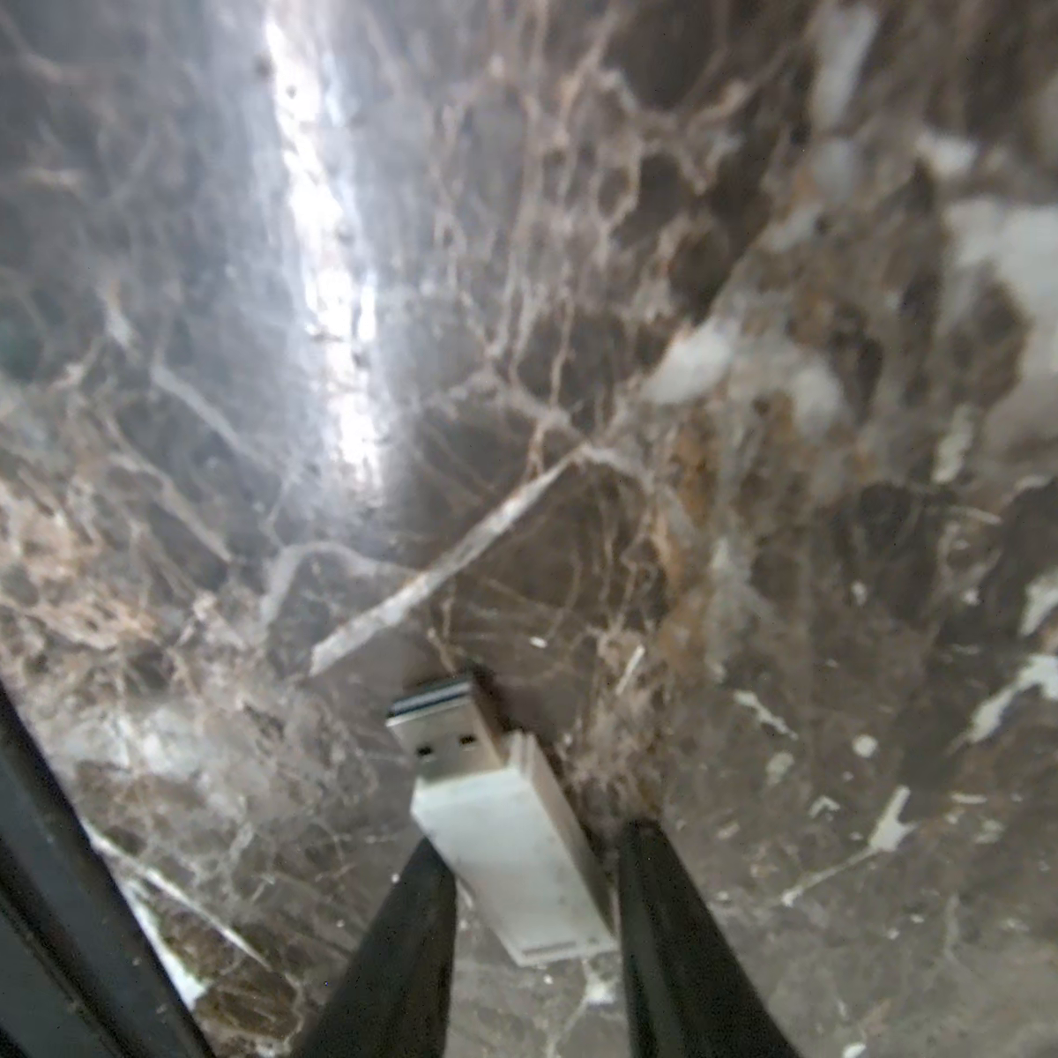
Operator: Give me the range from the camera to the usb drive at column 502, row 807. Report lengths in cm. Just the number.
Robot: 8.1
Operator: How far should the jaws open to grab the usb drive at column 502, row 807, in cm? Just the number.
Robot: 2.0
